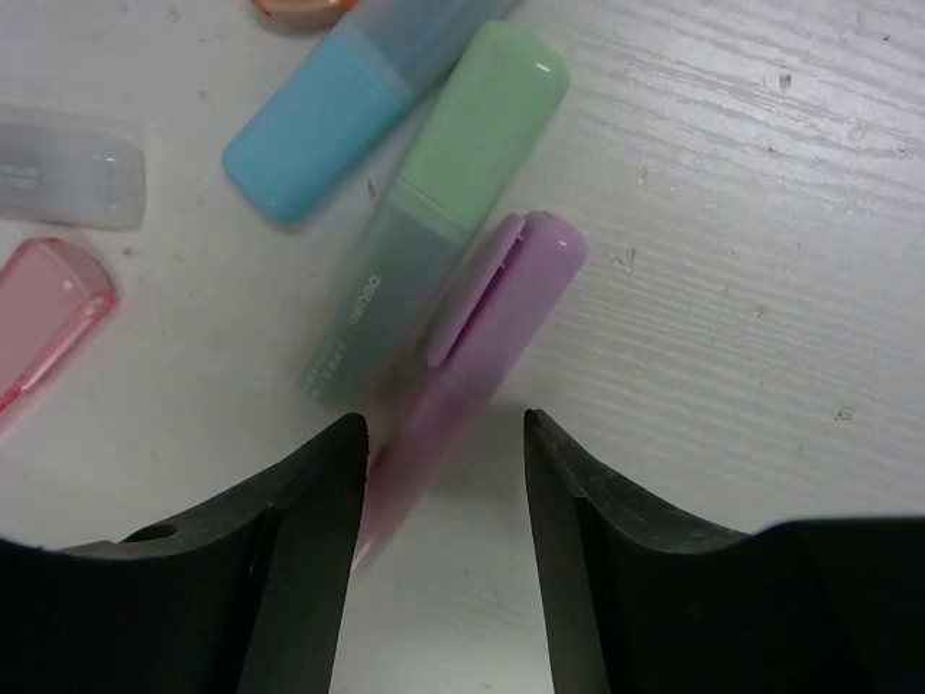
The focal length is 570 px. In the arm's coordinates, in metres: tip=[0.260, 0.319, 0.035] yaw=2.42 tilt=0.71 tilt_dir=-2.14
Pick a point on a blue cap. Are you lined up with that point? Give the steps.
Blue cap: at (390, 49)
Where the gripper would land, going straight down: (445, 424)
Offset right in the picture ≈ -0.010 m
Offset up in the picture ≈ 0.090 m
Picture right, in the arm's axes = (cos(yaw), sin(yaw)) = (cos(2.42), sin(2.42)) = (-0.751, 0.661)
Picture up, in the arm's axes = (-sin(yaw), cos(yaw)) = (-0.661, -0.751)
Move = offset right * picture right + offset up * picture up = -0.010 * (-0.751, 0.661) + 0.090 * (-0.661, -0.751) = (-0.052, -0.074) m
New position = tip + move = (0.260, 0.319) + (-0.052, -0.074) = (0.208, 0.245) m
Length of the move = sqrt((-0.052)^2 + (-0.074)^2) = 0.090 m
Lined up (within 0.02 m)? 0.090 >= 0.02, so no
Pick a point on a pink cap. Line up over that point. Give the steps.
Pink cap: at (55, 289)
Where the gripper would land, going straight down: (445, 424)
Offset right in the picture ≈ -0.105 m
Offset up in the picture ≈ 0.036 m
Picture right, in the arm's axes = (cos(yaw), sin(yaw)) = (cos(2.42), sin(2.42)) = (-0.751, 0.661)
Picture up, in the arm's axes = (-sin(yaw), cos(yaw)) = (-0.661, -0.751)
Move = offset right * picture right + offset up * picture up = -0.105 * (-0.751, 0.661) + 0.036 * (-0.661, -0.751) = (0.055, -0.096) m
New position = tip + move = (0.260, 0.319) + (0.055, -0.096) = (0.315, 0.223) m
Length of the move = sqrt(0.055^2 + (-0.096)^2) = 0.111 m
Lined up already (within 0.02 m)? 0.111 >= 0.02, so no
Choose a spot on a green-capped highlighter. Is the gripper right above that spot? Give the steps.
Green-capped highlighter: at (506, 90)
Where the gripper would land, going straight down: (445, 424)
Offset right in the picture ≈ 0.018 m
Offset up in the picture ≈ 0.078 m
Picture right, in the arm's axes = (cos(yaw), sin(yaw)) = (cos(2.42), sin(2.42)) = (-0.751, 0.661)
Picture up, in the arm's axes = (-sin(yaw), cos(yaw)) = (-0.661, -0.751)
Move = offset right * picture right + offset up * picture up = 0.018 * (-0.751, 0.661) + 0.078 * (-0.661, -0.751) = (-0.065, -0.047) m
New position = tip + move = (0.260, 0.319) + (-0.065, -0.047) = (0.195, 0.272) m
Length of the move = sqrt((-0.065)^2 + (-0.047)^2) = 0.080 m
Lined up (within 0.02 m)? 0.080 >= 0.02, so no
